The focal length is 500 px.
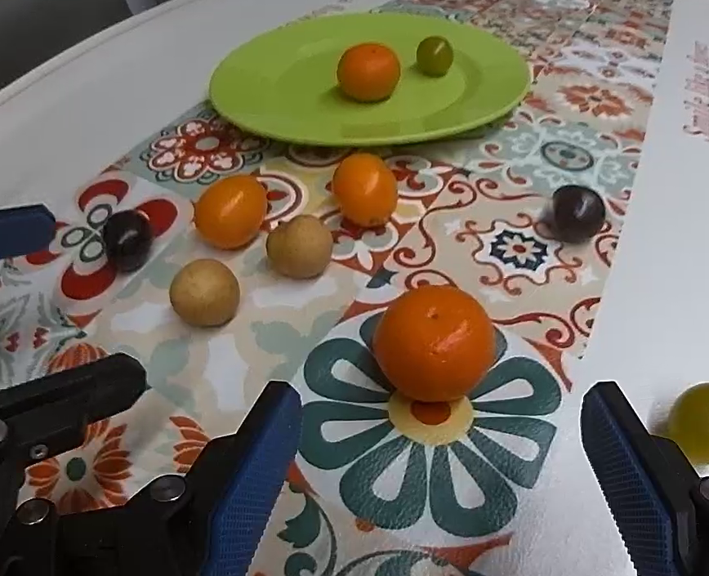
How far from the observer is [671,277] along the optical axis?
0.202 metres

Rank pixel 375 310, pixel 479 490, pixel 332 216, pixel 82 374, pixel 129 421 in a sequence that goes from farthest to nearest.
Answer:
1. pixel 332 216
2. pixel 375 310
3. pixel 129 421
4. pixel 479 490
5. pixel 82 374

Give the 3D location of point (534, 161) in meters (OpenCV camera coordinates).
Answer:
(0.101, -0.072, 0.266)

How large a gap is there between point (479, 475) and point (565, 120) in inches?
9.63

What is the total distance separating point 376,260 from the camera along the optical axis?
223 millimetres

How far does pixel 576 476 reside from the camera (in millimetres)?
149

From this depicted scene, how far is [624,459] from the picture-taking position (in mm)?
87

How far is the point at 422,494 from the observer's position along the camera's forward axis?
0.152m

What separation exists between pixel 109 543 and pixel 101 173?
273mm

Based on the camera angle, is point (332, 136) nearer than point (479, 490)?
No

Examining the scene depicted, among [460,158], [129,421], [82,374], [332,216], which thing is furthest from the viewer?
[460,158]

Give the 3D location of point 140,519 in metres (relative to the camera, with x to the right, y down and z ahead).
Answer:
(-0.038, 0.039, 0.074)

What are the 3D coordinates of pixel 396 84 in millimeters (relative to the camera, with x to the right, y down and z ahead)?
(24, -129, 302)

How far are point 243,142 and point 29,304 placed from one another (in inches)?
6.26

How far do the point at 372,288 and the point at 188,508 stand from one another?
0.470 feet

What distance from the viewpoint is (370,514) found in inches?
5.85

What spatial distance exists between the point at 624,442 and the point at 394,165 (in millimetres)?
208

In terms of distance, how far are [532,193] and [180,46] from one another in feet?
1.217

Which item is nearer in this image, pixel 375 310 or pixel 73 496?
pixel 73 496

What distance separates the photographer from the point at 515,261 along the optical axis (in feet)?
0.706

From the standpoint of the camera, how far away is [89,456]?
165mm

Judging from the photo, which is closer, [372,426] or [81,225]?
[372,426]

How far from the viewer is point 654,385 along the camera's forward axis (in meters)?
0.167
